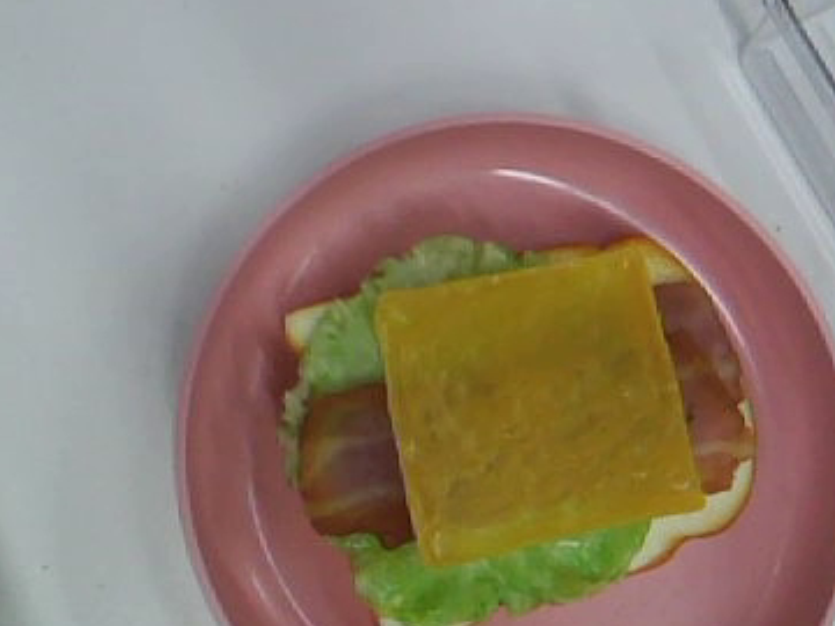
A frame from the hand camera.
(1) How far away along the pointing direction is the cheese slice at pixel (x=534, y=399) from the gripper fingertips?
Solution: 200 mm
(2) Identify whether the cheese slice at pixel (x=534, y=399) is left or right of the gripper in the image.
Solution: right
